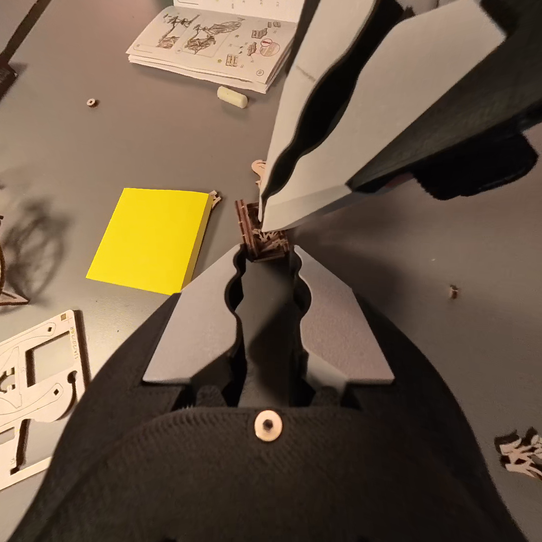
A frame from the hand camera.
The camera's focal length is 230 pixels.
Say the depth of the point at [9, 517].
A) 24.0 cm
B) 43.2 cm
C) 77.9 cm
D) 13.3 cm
D

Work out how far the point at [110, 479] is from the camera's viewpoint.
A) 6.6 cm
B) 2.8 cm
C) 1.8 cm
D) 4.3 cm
D

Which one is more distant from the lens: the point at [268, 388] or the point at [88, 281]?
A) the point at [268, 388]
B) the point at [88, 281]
B

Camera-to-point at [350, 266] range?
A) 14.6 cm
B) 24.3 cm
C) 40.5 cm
A

